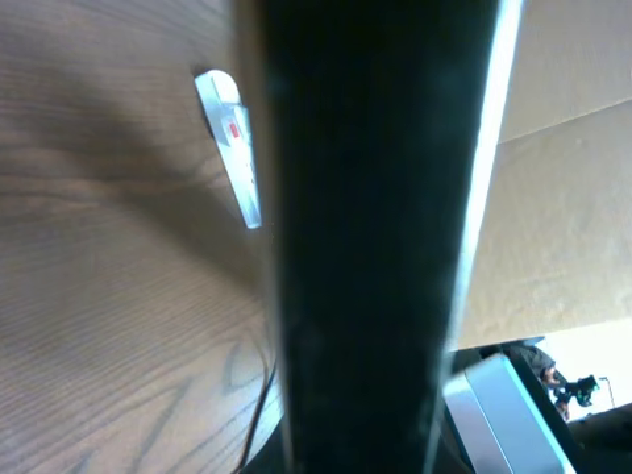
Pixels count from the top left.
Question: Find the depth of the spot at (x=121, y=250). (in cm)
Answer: 39.7 cm

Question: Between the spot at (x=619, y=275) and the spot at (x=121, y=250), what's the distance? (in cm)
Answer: 84.9 cm

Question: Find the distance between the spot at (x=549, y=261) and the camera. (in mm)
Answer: 827 mm

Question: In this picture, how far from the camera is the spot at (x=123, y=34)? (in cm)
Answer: 46.8 cm

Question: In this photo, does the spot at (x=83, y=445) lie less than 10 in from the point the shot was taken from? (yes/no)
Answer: no

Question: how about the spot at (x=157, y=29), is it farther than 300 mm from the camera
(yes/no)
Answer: yes

